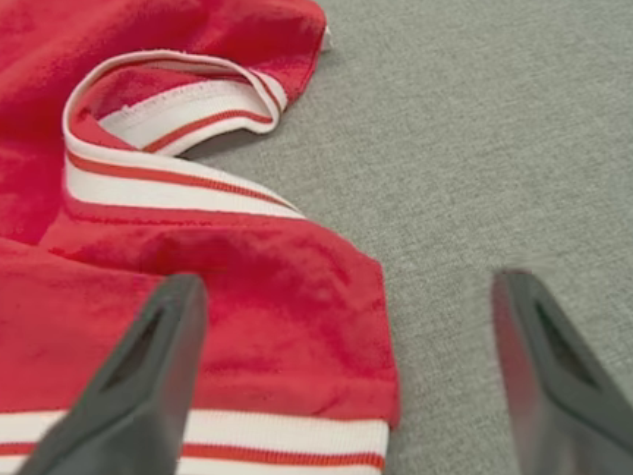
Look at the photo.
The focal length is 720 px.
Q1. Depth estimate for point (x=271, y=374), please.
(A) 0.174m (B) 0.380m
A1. A

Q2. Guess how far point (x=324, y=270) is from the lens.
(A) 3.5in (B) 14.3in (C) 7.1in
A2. C

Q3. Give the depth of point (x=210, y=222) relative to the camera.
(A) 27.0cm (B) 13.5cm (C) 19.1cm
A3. C

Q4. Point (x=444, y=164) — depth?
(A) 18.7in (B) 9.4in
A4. B

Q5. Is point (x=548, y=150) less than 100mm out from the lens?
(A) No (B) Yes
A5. A

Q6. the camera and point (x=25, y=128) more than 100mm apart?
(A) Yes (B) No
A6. A

